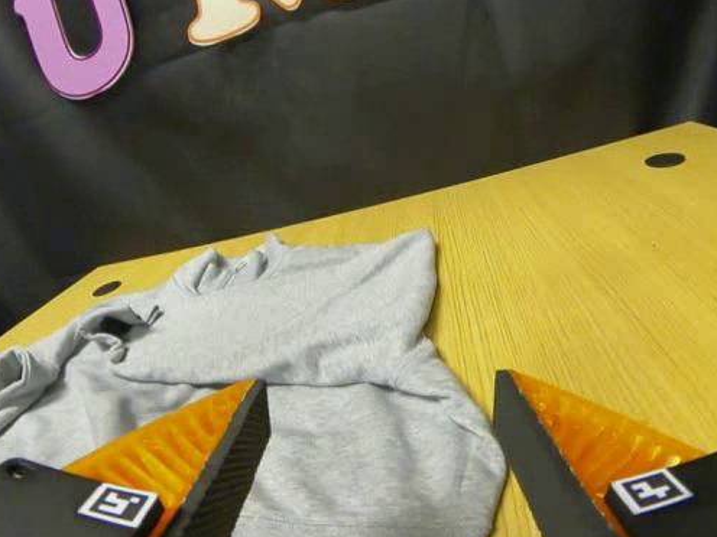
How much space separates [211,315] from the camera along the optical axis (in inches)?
19.14

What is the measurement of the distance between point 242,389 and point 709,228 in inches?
15.61

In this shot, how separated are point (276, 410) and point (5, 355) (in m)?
0.326

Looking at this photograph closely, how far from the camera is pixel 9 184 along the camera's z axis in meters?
0.776

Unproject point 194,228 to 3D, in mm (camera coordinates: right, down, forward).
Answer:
(-292, -71, 788)

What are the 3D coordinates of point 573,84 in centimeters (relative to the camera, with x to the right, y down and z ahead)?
(33.1, -30.6, 59.9)

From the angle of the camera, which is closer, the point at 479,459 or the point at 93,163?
the point at 479,459

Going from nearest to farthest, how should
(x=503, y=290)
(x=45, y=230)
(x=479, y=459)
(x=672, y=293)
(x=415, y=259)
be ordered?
(x=479, y=459) < (x=672, y=293) < (x=503, y=290) < (x=415, y=259) < (x=45, y=230)

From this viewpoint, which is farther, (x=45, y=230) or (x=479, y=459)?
(x=45, y=230)

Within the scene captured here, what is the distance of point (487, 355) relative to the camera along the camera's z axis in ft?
1.004

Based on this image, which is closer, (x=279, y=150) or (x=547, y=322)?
(x=547, y=322)

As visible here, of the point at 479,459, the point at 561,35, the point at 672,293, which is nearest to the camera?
the point at 479,459

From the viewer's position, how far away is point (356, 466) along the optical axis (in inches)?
9.64

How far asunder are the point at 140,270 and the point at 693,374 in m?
0.771

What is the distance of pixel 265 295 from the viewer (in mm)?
494

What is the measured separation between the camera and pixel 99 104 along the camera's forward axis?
68.1cm

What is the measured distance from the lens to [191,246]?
0.809 metres

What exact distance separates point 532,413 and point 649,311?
219 millimetres

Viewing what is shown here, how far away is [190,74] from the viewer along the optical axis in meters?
0.645

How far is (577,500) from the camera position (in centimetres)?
8.1

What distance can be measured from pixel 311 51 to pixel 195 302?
438 millimetres

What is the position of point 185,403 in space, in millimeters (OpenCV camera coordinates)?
(-138, 130, 345)

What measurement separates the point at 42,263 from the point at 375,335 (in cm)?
88.4
